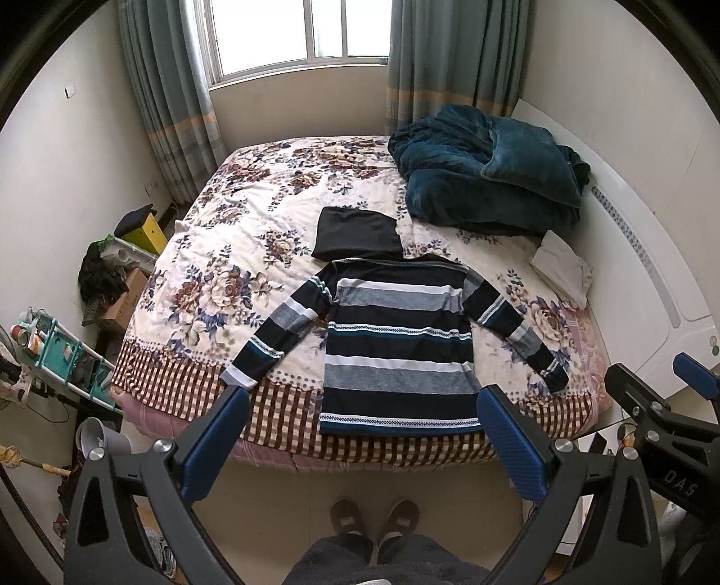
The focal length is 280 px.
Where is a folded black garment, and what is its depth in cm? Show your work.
Position in the image: (358, 234)
Edge pixels: (316, 234), (398, 234)
Apparent size = 398 - 316 = 82 px
True size ≈ 28.0 cm
Distance from the camera = focal length * true size / apparent size = 280 * 28.0 / 82 = 95.6 cm
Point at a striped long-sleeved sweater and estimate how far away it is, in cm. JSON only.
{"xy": [396, 342], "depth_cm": 73.1}
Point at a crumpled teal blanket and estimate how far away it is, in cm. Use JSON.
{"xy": [491, 171], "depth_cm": 79.6}
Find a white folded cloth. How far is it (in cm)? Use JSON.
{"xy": [562, 268], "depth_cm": 83.5}
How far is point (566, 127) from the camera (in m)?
0.80
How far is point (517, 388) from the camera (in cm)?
66.4
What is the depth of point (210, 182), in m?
1.28
